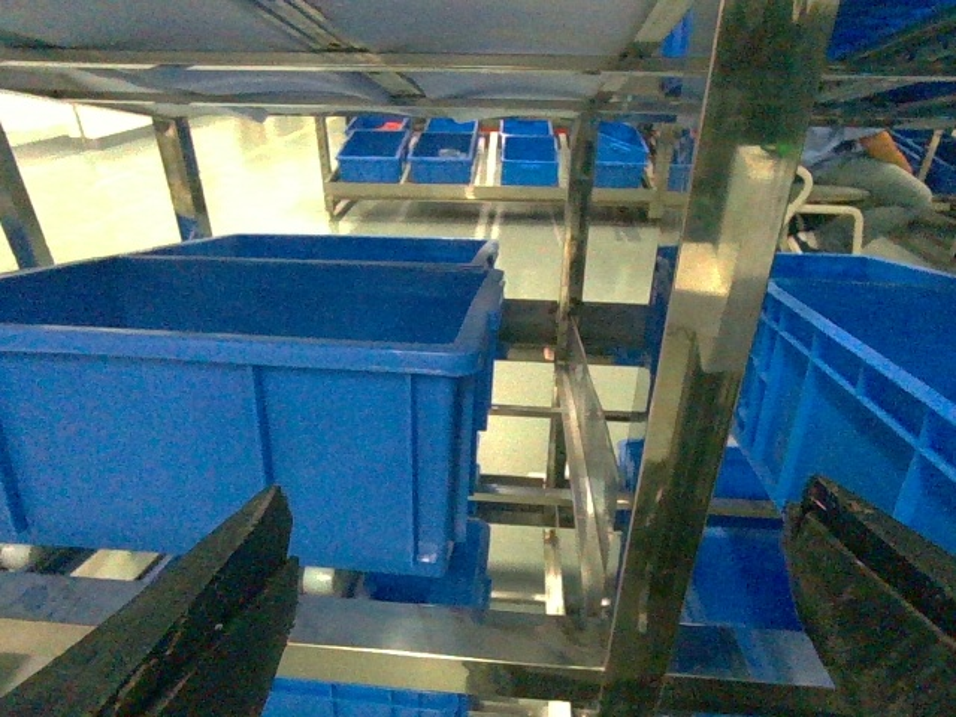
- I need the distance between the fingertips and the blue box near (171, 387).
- 364 mm
